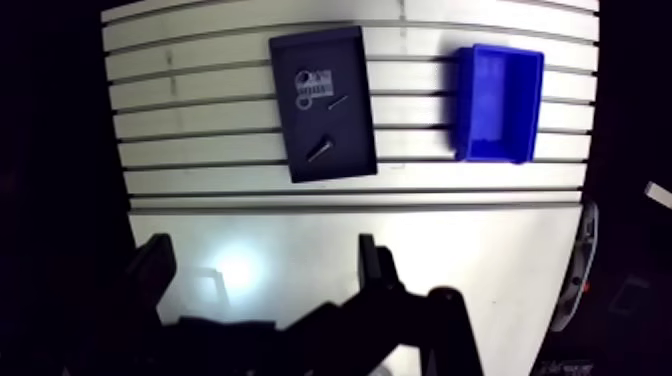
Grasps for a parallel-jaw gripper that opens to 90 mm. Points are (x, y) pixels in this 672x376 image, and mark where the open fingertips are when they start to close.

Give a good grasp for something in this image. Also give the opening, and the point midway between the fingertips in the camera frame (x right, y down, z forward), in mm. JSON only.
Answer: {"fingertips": [[454, 115], [476, 100]], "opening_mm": 38, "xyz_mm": [180, -123, 487]}

